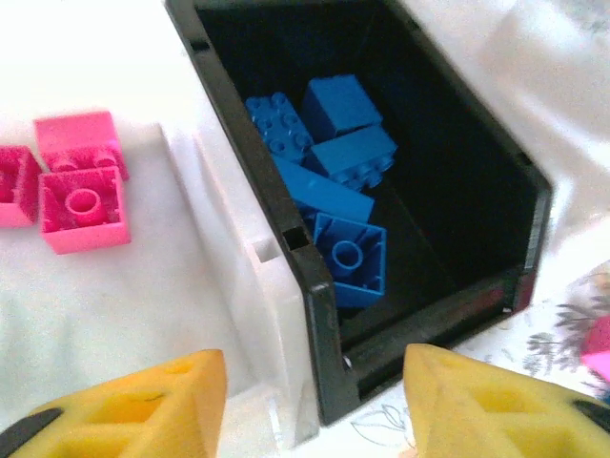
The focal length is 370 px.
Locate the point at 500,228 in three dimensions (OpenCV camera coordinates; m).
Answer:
(0.091, -0.001, 0.174)

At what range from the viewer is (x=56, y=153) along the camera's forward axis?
16.0 centimetres

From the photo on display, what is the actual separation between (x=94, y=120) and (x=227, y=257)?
9.6 centimetres

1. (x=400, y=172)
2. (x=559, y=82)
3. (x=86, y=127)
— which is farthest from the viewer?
(x=559, y=82)

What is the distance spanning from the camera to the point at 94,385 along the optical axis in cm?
15.2

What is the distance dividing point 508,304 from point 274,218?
12.8cm

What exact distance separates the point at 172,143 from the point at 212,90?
52 millimetres

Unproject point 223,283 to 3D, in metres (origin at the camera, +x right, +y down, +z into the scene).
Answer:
(-0.040, 0.026, 0.176)

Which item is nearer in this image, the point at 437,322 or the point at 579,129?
the point at 437,322

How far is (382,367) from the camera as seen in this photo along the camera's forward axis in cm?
14.2

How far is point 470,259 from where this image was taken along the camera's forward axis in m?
0.195

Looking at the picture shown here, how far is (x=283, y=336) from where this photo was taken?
112 millimetres

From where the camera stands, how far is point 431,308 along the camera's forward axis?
5.99 inches

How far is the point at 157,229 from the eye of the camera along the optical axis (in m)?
0.188

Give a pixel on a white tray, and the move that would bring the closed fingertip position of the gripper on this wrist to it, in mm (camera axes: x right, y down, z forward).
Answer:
[206,286], offset (-52, -6, 88)

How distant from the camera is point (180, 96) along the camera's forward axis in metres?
0.136

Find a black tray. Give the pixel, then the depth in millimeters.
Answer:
(448, 181), 193 millimeters

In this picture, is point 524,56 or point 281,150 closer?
point 281,150
